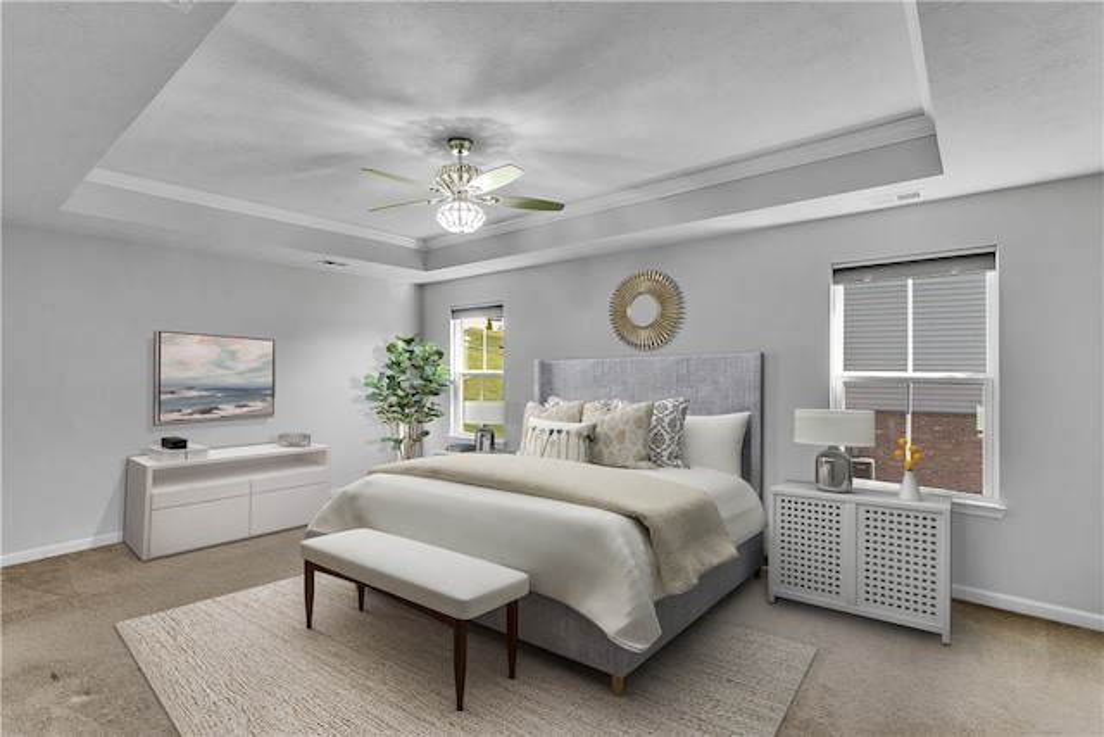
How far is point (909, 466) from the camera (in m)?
3.189
